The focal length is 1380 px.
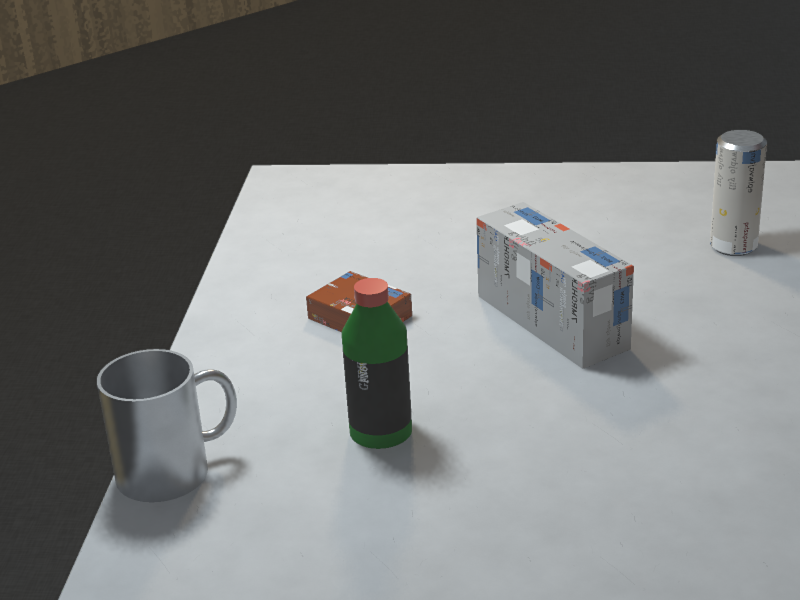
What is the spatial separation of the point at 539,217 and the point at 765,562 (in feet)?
1.553

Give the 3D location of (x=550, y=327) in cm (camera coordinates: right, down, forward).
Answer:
(15.2, 2.8, 138.6)

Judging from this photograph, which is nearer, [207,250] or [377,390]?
[377,390]

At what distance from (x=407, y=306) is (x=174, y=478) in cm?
35.8

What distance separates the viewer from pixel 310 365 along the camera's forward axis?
1391 mm

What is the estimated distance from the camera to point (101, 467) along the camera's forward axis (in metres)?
2.456

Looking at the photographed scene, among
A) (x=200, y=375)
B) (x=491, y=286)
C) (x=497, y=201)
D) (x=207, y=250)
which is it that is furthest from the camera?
(x=207, y=250)

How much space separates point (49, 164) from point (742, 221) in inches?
99.24

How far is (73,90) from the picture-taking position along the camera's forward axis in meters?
4.135

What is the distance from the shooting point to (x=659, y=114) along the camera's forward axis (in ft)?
12.284

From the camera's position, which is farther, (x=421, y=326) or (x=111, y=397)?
(x=421, y=326)

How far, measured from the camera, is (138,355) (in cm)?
122.4

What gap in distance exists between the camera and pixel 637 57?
13.577 feet

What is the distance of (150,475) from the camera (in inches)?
46.97

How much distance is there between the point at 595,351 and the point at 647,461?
0.545ft

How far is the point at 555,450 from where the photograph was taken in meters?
1.244

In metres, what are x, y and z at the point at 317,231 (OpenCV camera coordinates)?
(-0.099, -0.082, 1.653)
